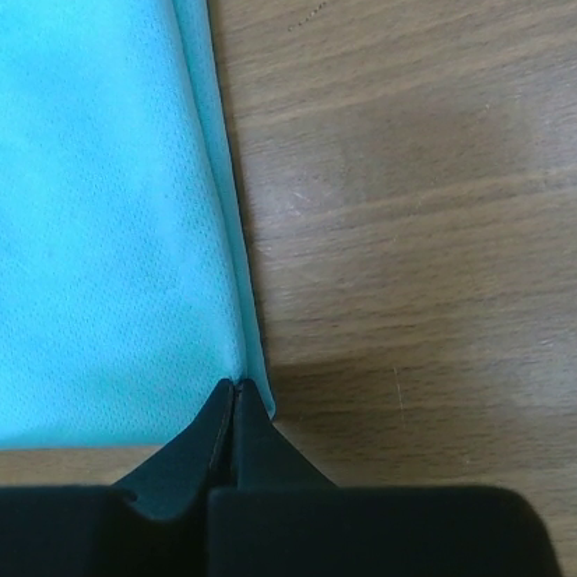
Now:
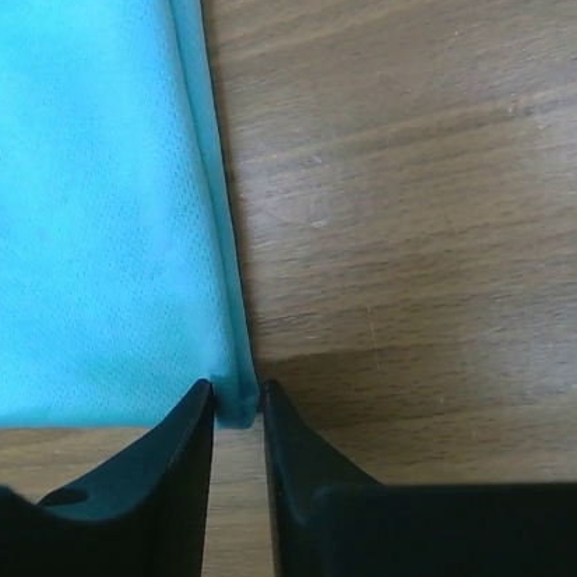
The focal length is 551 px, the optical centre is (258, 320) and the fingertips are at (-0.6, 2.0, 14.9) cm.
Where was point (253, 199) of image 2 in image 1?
[278, 256]
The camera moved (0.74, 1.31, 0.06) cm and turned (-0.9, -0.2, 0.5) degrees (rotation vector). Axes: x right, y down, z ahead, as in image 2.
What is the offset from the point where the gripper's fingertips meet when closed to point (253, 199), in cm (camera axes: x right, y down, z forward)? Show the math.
Same point in image 1: (278, 256)
Lens distortion: small
Corrected for the turn = (278, 256) rotated by (0.9, 0.2, -0.5) degrees = (279, 247)
Shift in y = 247 - 199 = 48 px
Pixels from centre = 247 - 320 = -73 px
Depth = (focal length * move down - pixels from centre * move ahead) / shift = (551 * 1.31 - (-73) * 0.06) / 48 = (721.81 - (-4.38)) / 48 = 726.19 / 48 = 15.1 cm
Right of the camera = (x - centre x) * depth / focal length = (253 - 258) * 15.1 / 551 = -0.1 cm
Down from the camera = (y - centre y) * depth / focal length = (199 - 320) * 15.1 / 551 = -3.3 cm
From the fingertips = (right, down, depth) - fingertips = (-0.1, -3.3, 15.1) - (-0.6, 2.0, 14.9) = (0.5, -5.3, 0.2) cm
If I closed now, would that point be between the fingertips? no
